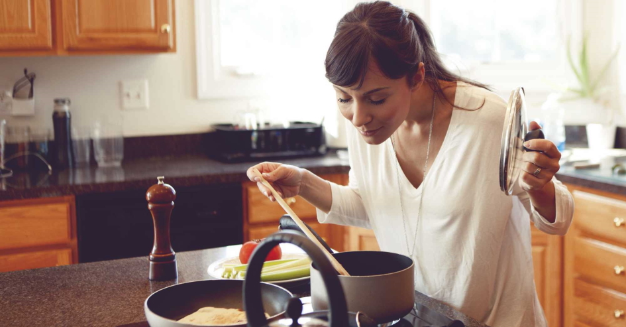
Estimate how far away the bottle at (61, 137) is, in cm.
287.7
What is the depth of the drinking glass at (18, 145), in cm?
288.3
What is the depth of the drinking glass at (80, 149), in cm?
298.8
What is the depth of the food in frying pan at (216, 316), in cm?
103.5
